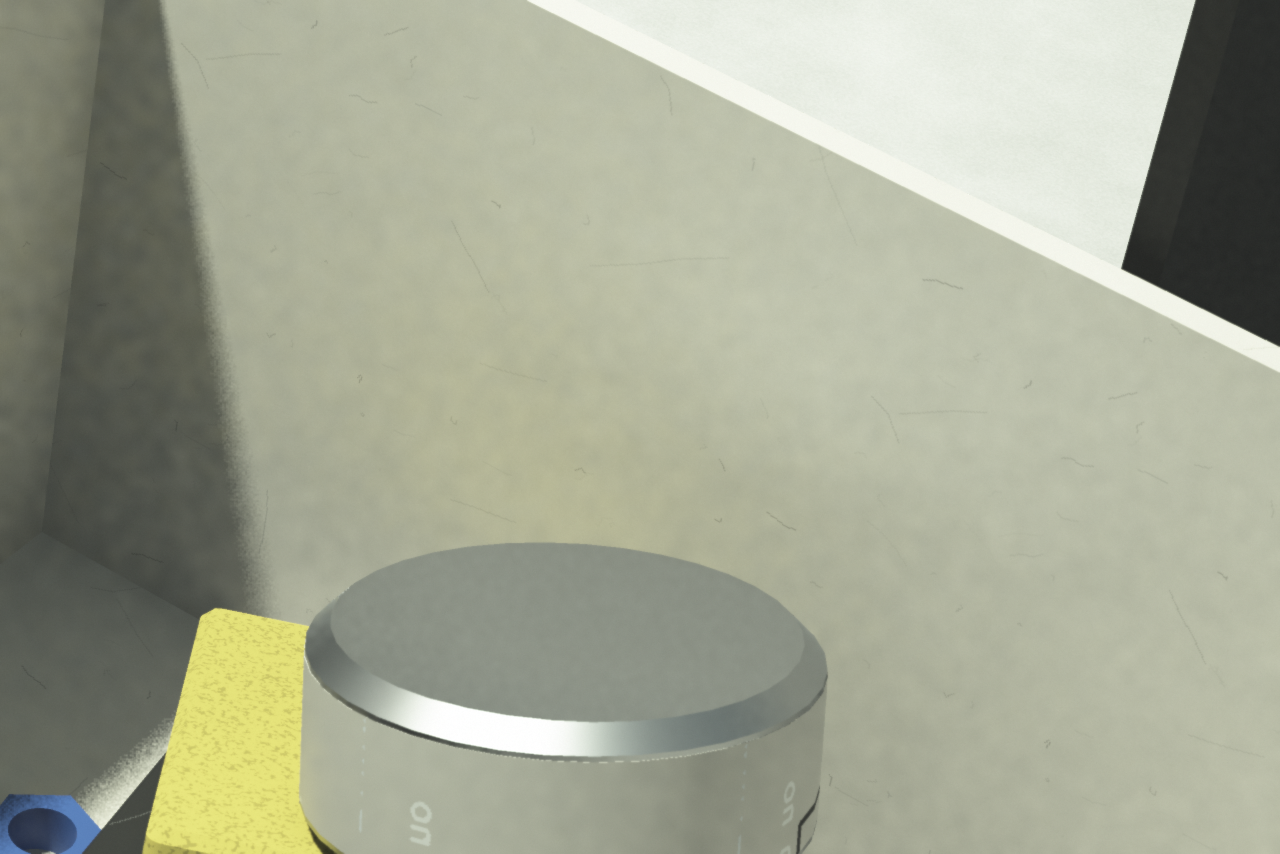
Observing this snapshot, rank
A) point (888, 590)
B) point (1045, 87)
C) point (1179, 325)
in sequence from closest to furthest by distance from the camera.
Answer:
point (1179, 325), point (888, 590), point (1045, 87)

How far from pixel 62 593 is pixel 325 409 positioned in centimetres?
7.8

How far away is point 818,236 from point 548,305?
6.2cm

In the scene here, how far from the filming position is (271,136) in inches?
36.00

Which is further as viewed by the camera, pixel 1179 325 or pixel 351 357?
pixel 351 357

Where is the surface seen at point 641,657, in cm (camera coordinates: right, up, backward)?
(0.0, -3.7, -82.1)

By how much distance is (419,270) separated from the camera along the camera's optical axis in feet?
2.986

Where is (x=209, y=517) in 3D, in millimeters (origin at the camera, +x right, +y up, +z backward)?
(-81, -17, -970)

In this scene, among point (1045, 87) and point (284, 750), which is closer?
point (284, 750)

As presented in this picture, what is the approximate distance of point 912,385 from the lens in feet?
2.826

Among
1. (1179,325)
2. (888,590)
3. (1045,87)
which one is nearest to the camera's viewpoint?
(1179,325)

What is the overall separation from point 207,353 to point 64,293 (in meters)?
0.032

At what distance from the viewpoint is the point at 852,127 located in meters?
1.157

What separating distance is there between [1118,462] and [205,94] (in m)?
0.185

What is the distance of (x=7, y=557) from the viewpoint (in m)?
0.989

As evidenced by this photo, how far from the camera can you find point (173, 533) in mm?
977

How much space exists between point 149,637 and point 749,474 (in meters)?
0.146

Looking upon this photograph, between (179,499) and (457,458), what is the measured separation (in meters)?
0.071

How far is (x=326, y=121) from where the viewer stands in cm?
90.5

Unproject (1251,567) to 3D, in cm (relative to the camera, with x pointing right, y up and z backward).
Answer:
(10.0, -2.3, -84.1)

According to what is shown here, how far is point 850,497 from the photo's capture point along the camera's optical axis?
88.1 centimetres

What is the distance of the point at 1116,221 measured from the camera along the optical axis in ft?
3.757

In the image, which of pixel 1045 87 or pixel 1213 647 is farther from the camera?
pixel 1045 87
